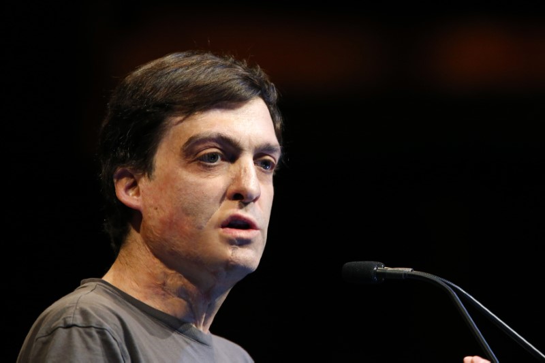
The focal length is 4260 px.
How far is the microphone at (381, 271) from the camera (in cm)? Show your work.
Edge pixels: (341, 271), (412, 271)
True size parallel to the image plane: about 7.3 cm
Size in the image = 412 - 341 = 71 px
Depth = focal length * true size / size in the image = 4260 * 7.3 / 71 = 438.0 cm
